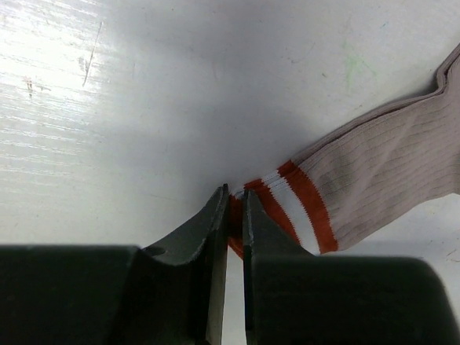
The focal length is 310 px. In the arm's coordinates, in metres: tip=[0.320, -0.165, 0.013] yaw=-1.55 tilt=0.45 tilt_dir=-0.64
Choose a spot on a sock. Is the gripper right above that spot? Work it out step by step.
Sock: pixel (421, 148)
Where the gripper would land: (235, 188)
Offset right in the picture ~ 0.104 m
Offset up in the picture ~ 0.012 m
Picture right, in the arm's axes = (cos(yaw), sin(yaw)) = (cos(-1.55), sin(-1.55)) = (0.021, -1.000)
Picture up, in the arm's axes = (-sin(yaw), cos(yaw)) = (1.000, 0.021)
Move = offset right * picture right + offset up * picture up = 0.104 * (0.021, -1.000) + 0.012 * (1.000, 0.021) = (0.014, -0.104) m
Target = tip + move = (0.320, -0.165) + (0.014, -0.104) = (0.334, -0.269) m
Length of the move = sqrt(0.014**2 + (-0.104)**2) = 0.105 m
Lined up (within 0.02 m)? 0.105 >= 0.02, so no
